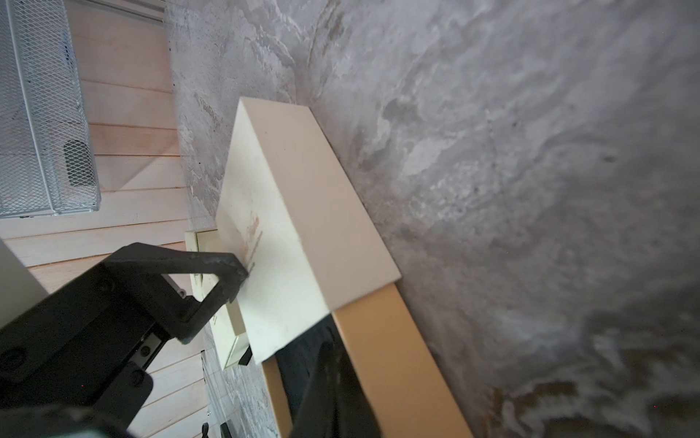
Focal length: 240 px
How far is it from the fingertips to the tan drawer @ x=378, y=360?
About 2.7 centimetres
